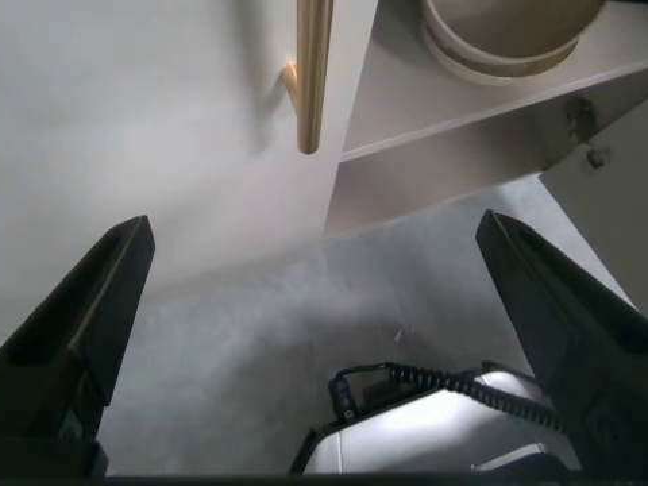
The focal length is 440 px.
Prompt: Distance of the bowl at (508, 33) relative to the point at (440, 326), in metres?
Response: 0.519 m

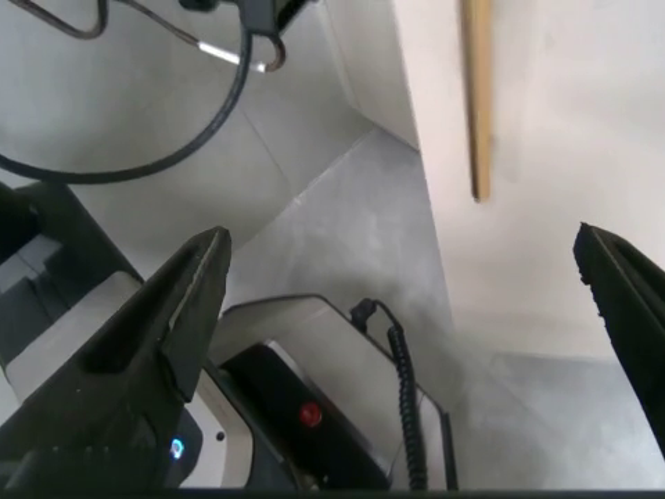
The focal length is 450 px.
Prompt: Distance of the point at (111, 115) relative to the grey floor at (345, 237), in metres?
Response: 0.482 m

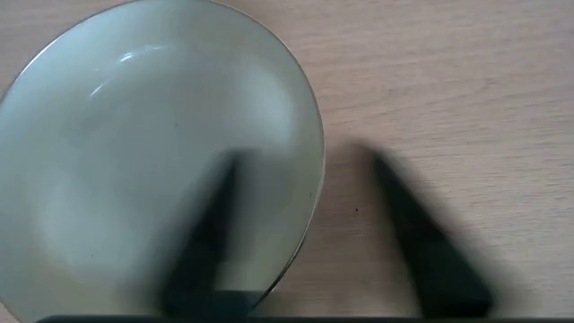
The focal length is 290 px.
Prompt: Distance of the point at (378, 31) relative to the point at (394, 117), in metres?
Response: 0.040 m

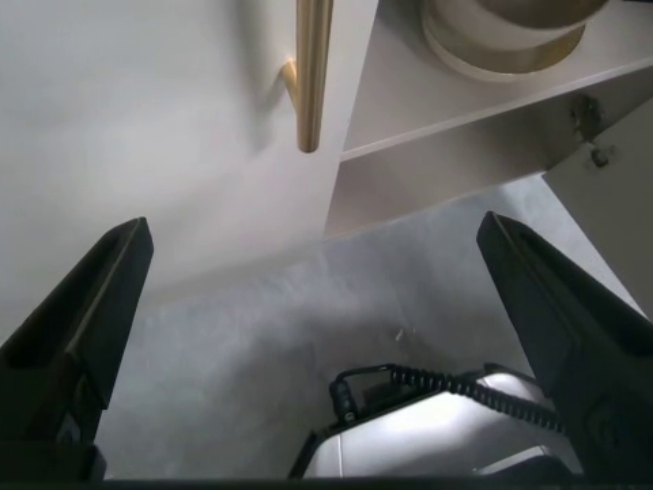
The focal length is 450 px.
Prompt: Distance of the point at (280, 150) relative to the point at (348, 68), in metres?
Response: 0.086 m

